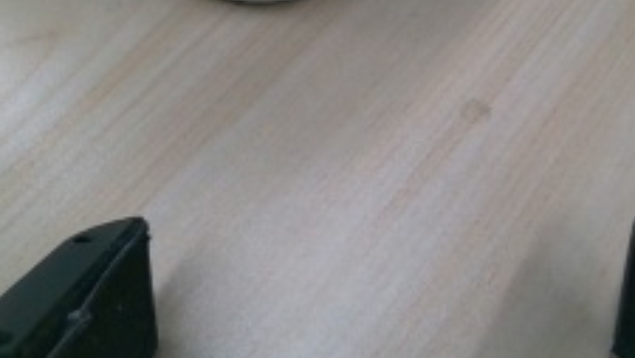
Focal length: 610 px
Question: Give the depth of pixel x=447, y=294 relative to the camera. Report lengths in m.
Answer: 0.106

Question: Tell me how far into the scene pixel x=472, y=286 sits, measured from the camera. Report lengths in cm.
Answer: 10.6

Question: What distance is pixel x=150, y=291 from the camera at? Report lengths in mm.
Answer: 89

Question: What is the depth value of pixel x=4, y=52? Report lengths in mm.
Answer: 137

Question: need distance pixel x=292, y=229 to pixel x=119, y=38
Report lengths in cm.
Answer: 6.2

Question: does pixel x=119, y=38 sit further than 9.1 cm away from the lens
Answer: yes

